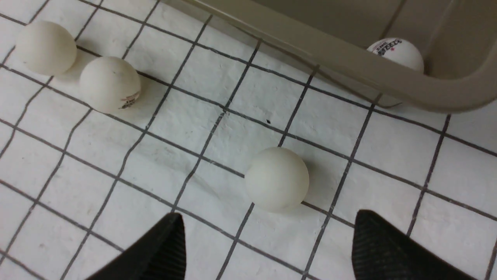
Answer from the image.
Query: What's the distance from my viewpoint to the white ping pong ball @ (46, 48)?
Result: 257 mm
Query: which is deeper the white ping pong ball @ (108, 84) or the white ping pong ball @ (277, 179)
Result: the white ping pong ball @ (108, 84)
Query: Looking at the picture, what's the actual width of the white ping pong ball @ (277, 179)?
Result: 38 mm
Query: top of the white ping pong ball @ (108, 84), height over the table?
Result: 35 mm
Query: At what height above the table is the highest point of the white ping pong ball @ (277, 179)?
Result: 33 mm
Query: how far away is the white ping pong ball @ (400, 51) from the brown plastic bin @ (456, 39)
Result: 46 mm
